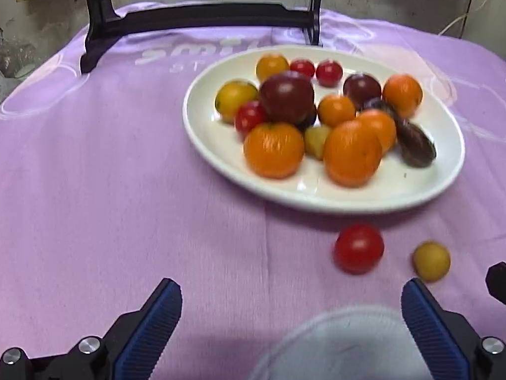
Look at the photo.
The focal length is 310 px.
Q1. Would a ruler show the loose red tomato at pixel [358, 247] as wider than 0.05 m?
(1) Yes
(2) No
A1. (2) No

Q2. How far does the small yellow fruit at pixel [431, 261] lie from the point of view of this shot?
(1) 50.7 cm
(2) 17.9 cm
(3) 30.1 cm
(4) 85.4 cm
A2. (2) 17.9 cm

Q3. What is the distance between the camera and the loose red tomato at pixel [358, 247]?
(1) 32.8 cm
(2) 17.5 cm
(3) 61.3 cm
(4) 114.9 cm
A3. (2) 17.5 cm

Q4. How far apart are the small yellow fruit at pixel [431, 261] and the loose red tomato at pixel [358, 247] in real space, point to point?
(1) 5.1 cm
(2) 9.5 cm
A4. (1) 5.1 cm

